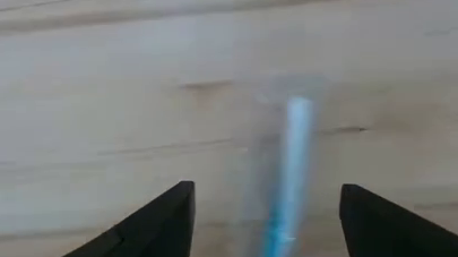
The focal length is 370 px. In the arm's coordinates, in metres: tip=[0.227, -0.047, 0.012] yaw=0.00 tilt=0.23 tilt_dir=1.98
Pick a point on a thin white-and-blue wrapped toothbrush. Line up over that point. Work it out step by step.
Thin white-and-blue wrapped toothbrush: pixel (281, 193)
Spot straight below the gripper: (269, 174)
Error right in the image ≈ 0.005 m
Error up in the image ≈ -0.007 m
Image right, in the arm's axes = (cos(yaw), sin(yaw)) = (cos(0.00), sin(0.00)) = (1.000, 0.000)
Image up, in the arm's axes = (-sin(yaw), cos(yaw)) = (0.000, 1.000)
Move = error right × image right + error up × image up = 0.005 × (1.000, 0.000) + (-0.007) × (0.000, 1.000) = (0.005, -0.007) m
New position = tip + move = (0.227, -0.047) + (0.005, -0.007) = (0.232, -0.054) m
Distance to move = √(0.005² + (-0.007)²) = 0.009 m
Lined up before moving (within 0.02 m)? 0.009 < 0.02, so yes
